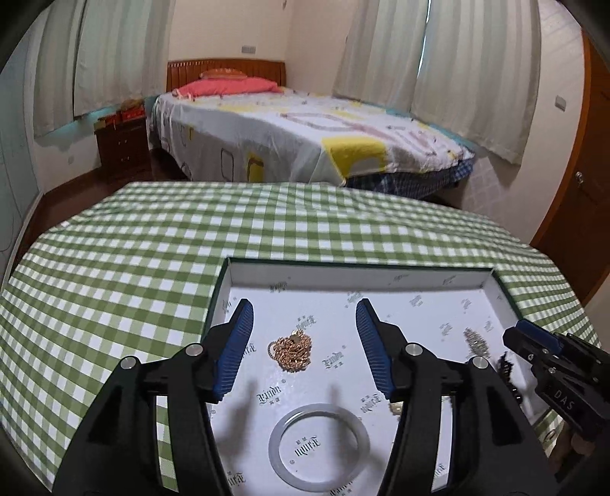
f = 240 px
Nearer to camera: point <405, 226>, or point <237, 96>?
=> point <405, 226>
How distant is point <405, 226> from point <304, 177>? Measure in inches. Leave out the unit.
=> 9.6
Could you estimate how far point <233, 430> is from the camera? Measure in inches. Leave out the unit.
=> 4.7
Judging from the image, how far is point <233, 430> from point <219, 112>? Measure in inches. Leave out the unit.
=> 34.1
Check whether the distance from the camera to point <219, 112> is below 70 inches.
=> Yes
